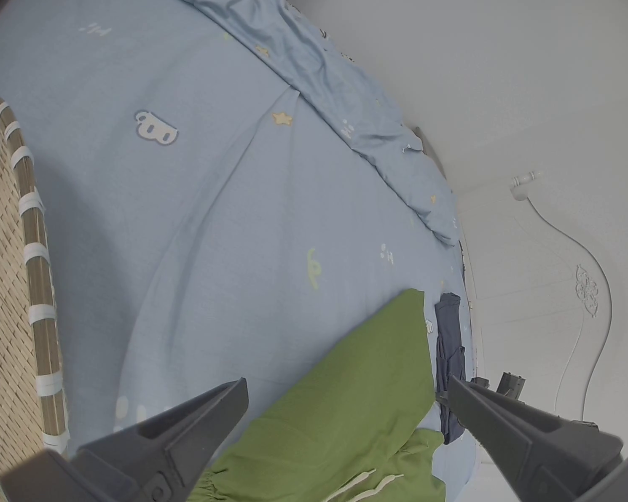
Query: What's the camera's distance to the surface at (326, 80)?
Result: About 39.6 centimeters.
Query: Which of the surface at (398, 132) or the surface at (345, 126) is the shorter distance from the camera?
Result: The surface at (345, 126).
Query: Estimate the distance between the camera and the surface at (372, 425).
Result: About 21.9 centimeters.
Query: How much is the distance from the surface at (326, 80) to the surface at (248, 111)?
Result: About 22.8 centimeters.
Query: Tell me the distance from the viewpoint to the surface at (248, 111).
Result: About 27.9 centimeters.
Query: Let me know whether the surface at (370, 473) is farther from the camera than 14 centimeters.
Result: Yes.
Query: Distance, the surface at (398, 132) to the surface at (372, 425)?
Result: About 67.3 centimeters.
